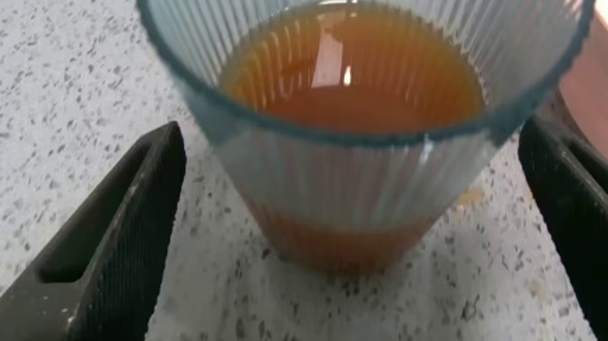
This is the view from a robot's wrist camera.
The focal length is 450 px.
Checking: how far is pixel (101, 306) from my camera right now? Tell me briefly.
Roughly 0.08 meters.
How far is pixel (353, 68) from where the picture was taken? Tell me briefly.
0.13 meters, roughly.
Could you estimate how far pixel (488, 67) is from the camera? Answer in a sentence.
I'd say 0.11 meters.
Does pixel (108, 124) appear closer to the camera than pixel (484, 102) in this picture? Answer yes or no.
No.
If I'm looking through this camera, how far away is pixel (91, 95)? Answer in a sentence.
That's 0.20 meters.
Compute the depth of pixel (187, 199) in camera coordinates. Tell me briefly.
Maybe 0.18 meters.
How far does pixel (101, 306) sit from pixel (353, 68)? Tell me briefly.
Approximately 0.09 meters.
